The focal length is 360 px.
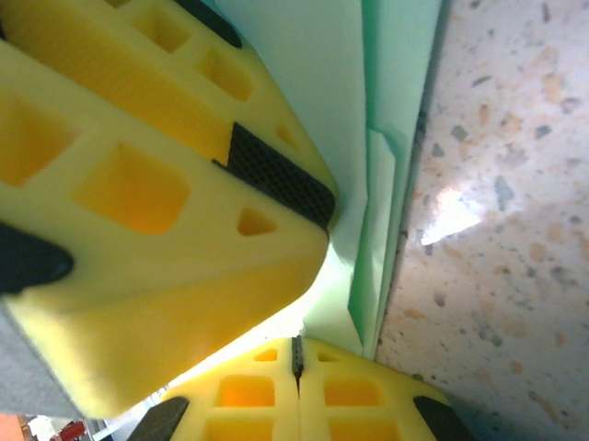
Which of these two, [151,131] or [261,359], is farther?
[261,359]

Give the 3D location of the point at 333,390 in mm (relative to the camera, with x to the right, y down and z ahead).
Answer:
(7, 33, 70)

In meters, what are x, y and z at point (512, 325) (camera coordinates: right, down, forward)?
(0.032, 0.015, 0.052)

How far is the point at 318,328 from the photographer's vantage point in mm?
87

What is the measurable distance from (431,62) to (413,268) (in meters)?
0.03

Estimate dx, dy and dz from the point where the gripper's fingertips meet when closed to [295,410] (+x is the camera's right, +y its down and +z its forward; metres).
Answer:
(-0.001, -0.004, -0.034)

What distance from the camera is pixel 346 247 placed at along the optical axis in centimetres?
7.1

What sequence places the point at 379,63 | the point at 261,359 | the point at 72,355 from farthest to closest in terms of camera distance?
the point at 261,359, the point at 379,63, the point at 72,355

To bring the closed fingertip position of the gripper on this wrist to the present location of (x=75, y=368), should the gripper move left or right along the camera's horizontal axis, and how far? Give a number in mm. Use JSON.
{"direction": "left", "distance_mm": 24}

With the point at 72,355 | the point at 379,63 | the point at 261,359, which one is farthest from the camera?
the point at 261,359

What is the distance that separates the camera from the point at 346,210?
6.7 cm

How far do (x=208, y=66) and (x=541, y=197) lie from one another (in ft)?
0.18

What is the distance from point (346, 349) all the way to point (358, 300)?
15 millimetres

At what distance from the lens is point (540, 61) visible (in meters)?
0.04

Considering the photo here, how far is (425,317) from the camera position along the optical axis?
63 mm

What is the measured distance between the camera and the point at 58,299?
30mm

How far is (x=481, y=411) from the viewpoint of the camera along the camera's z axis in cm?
6.0

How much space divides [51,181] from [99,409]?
3.0 cm

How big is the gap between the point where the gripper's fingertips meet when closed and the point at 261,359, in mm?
17

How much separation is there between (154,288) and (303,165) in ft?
0.12

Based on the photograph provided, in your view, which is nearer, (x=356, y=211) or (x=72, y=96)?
(x=72, y=96)

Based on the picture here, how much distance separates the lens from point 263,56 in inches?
2.72

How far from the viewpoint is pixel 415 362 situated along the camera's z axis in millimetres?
68

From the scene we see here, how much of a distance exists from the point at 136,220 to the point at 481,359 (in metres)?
0.06

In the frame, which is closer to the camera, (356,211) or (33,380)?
(33,380)

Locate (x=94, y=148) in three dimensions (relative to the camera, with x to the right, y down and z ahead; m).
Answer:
(-0.021, -0.008, 0.038)
